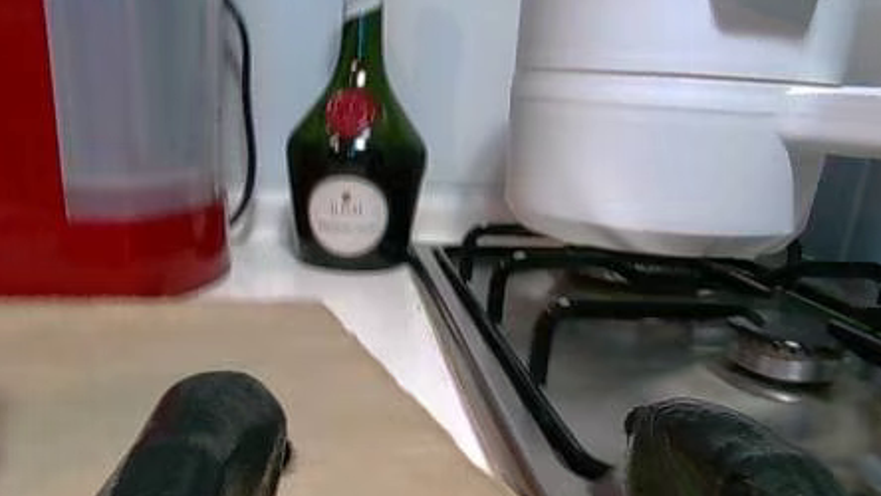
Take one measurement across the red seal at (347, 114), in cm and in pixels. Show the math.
Real span ≈ 3.6 cm
Edges: (326, 114), (377, 114)
Apparent span = 377 - 326 = 51 px
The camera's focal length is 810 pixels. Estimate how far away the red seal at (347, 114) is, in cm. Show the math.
Distance from the camera = focal length × real span / apparent span = 810 × 3.6 / 51 = 57.2 cm
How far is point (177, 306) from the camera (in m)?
0.469
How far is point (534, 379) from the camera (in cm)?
34.4
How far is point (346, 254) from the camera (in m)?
0.576
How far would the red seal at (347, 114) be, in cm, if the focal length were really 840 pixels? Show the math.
Distance from the camera = focal length × real span / apparent span = 840 × 3.6 / 51 = 59.3 cm
